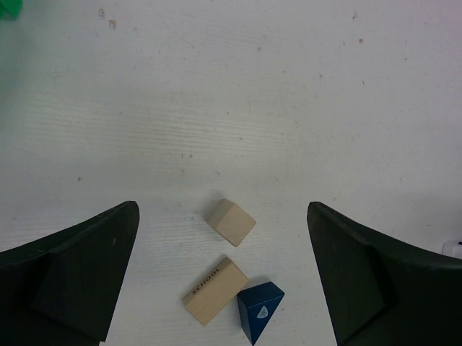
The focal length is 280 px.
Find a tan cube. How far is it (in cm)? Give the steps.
Position in the image: (229, 221)
Opposite edges: (215, 209), (247, 234)
Size in pixels = sqrt((247 - 215)^2 + (234 - 209)^2) = 41 px
Real size ≈ 3.7 cm
Distance from the camera = focal length * real size / size in pixels = 280 * 3.7 / 41 = 25.3 cm
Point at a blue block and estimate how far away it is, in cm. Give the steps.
Position in the image: (258, 300)
Opposite edges: (242, 326), (268, 282)
Size in pixels = sqrt((268 - 242)^2 + (326 - 282)^2) = 51 px
Real size ≈ 5.0 cm
Distance from the camera = focal length * real size / size in pixels = 280 * 5.0 / 51 = 27.5 cm
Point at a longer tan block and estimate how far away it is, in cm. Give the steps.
Position in the image: (225, 281)
Opposite edges: (191, 314), (238, 268)
Size in pixels = sqrt((238 - 191)^2 + (314 - 268)^2) = 66 px
Real size ≈ 5.9 cm
Distance from the camera = focal length * real size / size in pixels = 280 * 5.9 / 66 = 25.0 cm
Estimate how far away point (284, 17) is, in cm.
28.5
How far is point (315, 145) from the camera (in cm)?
30.6
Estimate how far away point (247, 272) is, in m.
0.287
